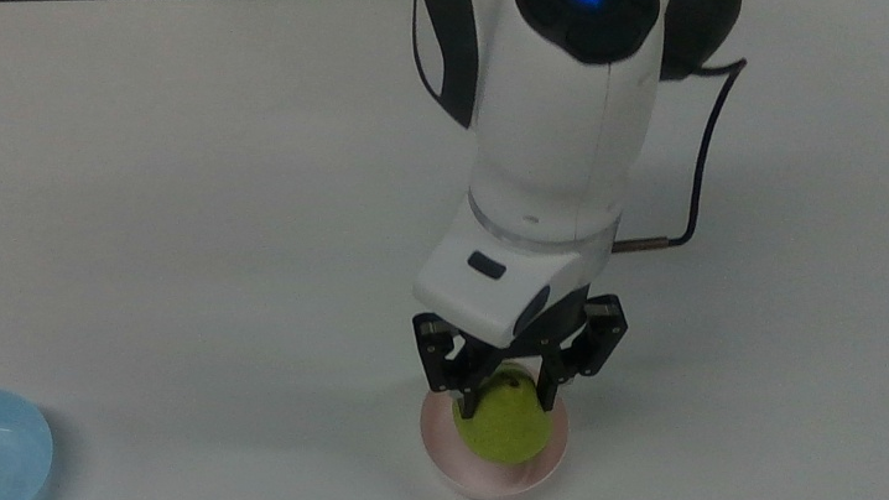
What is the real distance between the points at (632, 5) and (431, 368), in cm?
29.1
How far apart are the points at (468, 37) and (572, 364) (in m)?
0.27
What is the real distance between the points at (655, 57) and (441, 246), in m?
0.16
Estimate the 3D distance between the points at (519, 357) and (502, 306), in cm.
14.7
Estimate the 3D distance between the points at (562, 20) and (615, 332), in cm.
26.9
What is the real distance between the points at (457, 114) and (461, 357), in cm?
20.8
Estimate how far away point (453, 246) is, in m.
0.61
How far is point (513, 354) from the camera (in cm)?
73.7
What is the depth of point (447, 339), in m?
0.72
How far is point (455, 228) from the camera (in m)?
0.62
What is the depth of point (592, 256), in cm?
61.3
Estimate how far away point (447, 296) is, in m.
0.60
